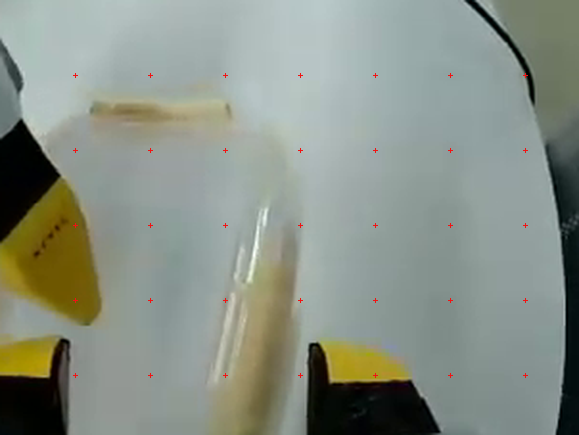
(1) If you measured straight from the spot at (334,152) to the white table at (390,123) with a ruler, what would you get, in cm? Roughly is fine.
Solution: 4 centimeters.
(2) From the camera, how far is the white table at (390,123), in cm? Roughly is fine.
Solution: 23 centimeters.
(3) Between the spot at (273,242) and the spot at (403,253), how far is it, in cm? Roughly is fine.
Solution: 7 centimeters.
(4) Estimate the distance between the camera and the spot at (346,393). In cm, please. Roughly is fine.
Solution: 9 centimeters.
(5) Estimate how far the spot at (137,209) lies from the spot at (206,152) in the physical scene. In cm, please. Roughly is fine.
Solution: 5 centimeters.
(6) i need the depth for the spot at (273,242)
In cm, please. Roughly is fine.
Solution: 21 centimeters.
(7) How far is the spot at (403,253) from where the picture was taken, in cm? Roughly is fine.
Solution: 20 centimeters.
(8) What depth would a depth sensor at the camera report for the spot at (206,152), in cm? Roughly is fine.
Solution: 23 centimeters.
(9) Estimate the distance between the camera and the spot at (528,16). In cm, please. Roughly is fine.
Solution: 128 centimeters.
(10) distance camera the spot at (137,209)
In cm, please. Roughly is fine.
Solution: 22 centimeters.
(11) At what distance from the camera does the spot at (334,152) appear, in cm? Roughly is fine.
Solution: 22 centimeters.
